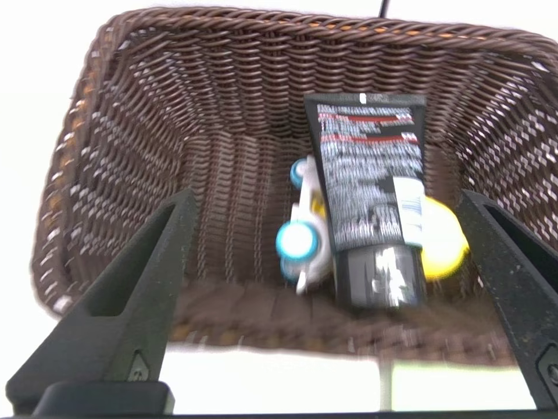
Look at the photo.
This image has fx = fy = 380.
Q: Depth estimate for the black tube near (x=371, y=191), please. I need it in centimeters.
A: 20.2
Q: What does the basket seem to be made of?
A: Woven wicker or rattan-like strands
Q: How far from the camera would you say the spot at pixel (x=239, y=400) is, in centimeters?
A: 25.6
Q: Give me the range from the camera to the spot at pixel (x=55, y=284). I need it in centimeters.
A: 18.9
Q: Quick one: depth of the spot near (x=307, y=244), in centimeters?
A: 22.0
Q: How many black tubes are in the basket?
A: There is one black tube in the basket.
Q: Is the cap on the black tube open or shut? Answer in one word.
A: Shut
